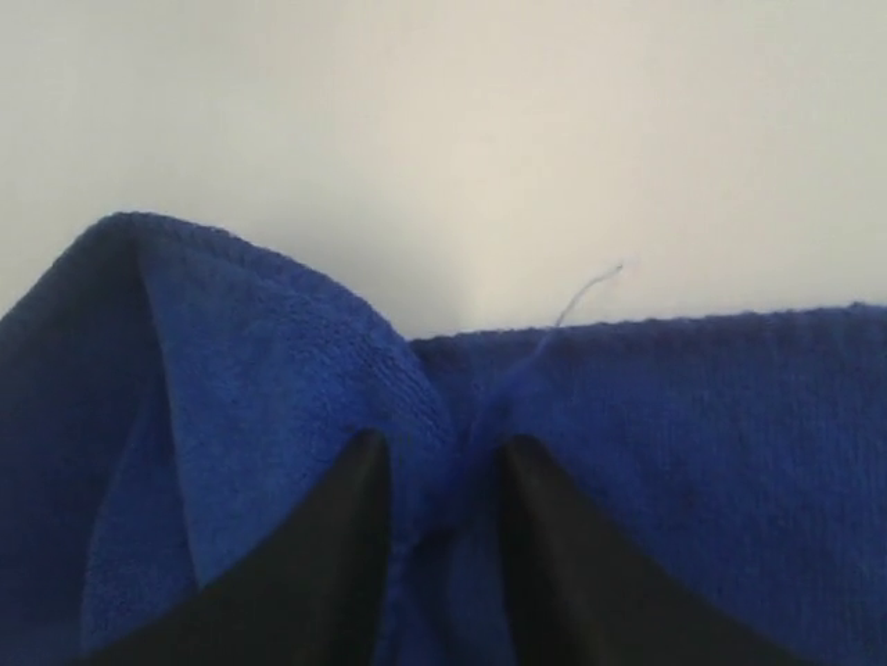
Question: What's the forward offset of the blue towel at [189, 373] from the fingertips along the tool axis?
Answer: around 28 mm

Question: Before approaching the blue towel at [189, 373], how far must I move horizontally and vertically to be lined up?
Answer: left 52 mm, up 8 mm

